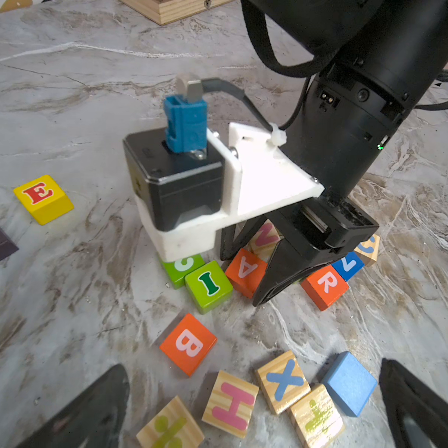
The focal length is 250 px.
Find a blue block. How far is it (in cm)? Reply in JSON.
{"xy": [349, 381], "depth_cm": 18.8}
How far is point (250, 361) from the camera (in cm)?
19.6
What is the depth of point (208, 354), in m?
0.193
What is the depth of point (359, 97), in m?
0.129
